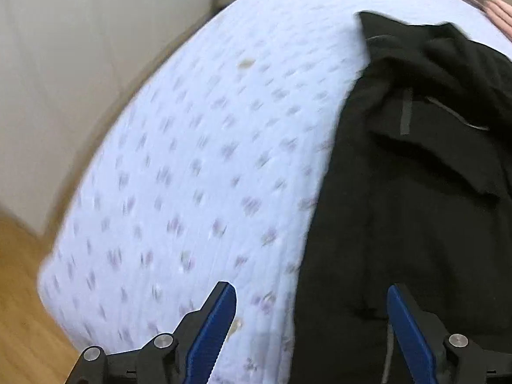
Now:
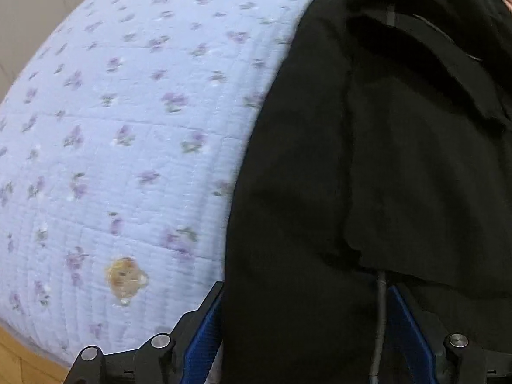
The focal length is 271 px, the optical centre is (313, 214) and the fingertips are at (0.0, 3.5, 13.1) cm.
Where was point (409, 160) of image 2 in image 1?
[411, 244]
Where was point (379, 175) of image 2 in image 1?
[389, 257]
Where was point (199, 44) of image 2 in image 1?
[261, 154]
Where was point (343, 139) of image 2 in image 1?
[367, 233]
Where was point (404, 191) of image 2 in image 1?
[406, 266]
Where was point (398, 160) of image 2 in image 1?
[403, 245]
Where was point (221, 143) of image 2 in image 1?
[288, 236]
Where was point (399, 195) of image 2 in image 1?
[402, 269]
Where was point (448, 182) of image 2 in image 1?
[439, 256]
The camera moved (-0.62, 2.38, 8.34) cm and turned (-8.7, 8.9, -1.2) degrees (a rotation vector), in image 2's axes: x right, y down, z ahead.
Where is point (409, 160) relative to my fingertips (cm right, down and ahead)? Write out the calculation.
Same point in image 1: (411, 244)
Lens distortion: too large to triangulate
Depth ≈ 14.5 cm
Right of the camera ≈ 5.5 cm
Down from the camera ≈ -3.1 cm
From the fingertips = (right, down, depth) - fingertips = (5.5, -3.1, 14.5) - (0.0, 3.5, 13.1) = (5.5, -6.6, 1.4) cm
Between the fingers? no
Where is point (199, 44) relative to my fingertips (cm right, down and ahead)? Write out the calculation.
Same point in image 1: (261, 154)
Lens distortion: too large to triangulate
Depth ≈ 15.7 cm
Right of the camera ≈ -8.4 cm
Down from the camera ≈ -12.5 cm
From the fingertips = (right, down, depth) - fingertips = (-8.4, -12.5, 15.7) - (0.0, 3.5, 13.1) = (-8.4, -16.0, 2.6) cm
Between the fingers? no
